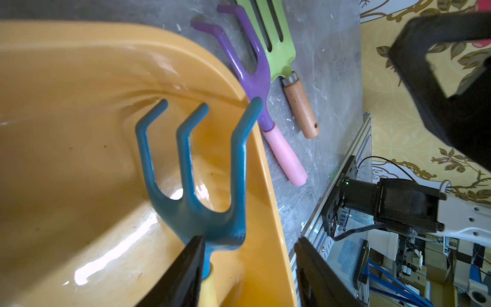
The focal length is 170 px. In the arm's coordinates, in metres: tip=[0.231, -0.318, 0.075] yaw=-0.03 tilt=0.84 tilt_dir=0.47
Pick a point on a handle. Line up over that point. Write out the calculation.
Handle: pixel (289, 161)
Where the gripper would land: (190, 207)
Gap right in the picture ≈ 0.122 m
Gap up in the picture ≈ 0.024 m
Picture right, in the arm's axes = (cos(yaw), sin(yaw)) = (cos(-0.03), sin(-0.03)) = (1.000, -0.030)
Picture up, in the arm's axes = (-sin(yaw), cos(yaw)) = (0.030, 1.000)
Move = gap right × picture right + gap up × picture up = 0.122 × (1.000, -0.030) + 0.024 × (0.030, 1.000) = (0.123, 0.020) m
Goal = tip + move = (0.231, -0.318) + (0.123, 0.020) = (0.354, -0.298) m
Length of the move = √(0.123² + 0.020²) = 0.125 m
Lined up to begin with (within 0.02 m)? 0.125 ≥ 0.02, so no
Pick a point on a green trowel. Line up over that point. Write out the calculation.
Green trowel: pixel (280, 50)
Where the gripper would land: (190, 207)
Gap right in the picture ≈ 0.118 m
Gap up in the picture ≈ 0.149 m
Picture right, in the arm's axes = (cos(yaw), sin(yaw)) = (cos(-0.03), sin(-0.03)) = (1.000, -0.030)
Picture up, in the arm's axes = (-sin(yaw), cos(yaw)) = (0.030, 1.000)
Move = gap right × picture right + gap up × picture up = 0.118 × (1.000, -0.030) + 0.149 × (0.030, 1.000) = (0.122, 0.145) m
Goal = tip + move = (0.231, -0.318) + (0.122, 0.145) = (0.353, -0.173) m
Length of the move = √(0.122² + 0.145²) = 0.189 m
Lined up to begin with (within 0.02 m)? 0.189 ≥ 0.02, so no
